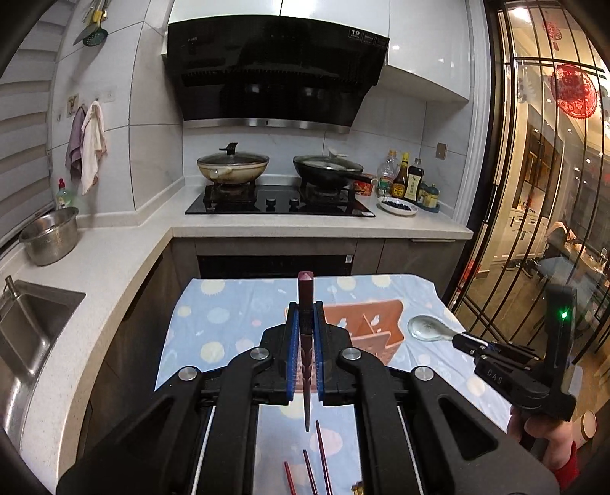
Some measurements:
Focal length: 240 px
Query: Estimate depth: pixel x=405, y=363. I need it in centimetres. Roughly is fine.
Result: Maybe 40 centimetres.
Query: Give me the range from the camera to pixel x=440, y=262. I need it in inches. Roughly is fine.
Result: Looks like 40 inches.
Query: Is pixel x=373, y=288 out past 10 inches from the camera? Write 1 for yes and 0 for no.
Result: 1
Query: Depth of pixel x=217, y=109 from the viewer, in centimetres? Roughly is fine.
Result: About 96 centimetres from the camera.
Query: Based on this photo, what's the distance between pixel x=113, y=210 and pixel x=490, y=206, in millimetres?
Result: Around 1645 millimetres.
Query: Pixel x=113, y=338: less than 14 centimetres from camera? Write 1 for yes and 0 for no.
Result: 0
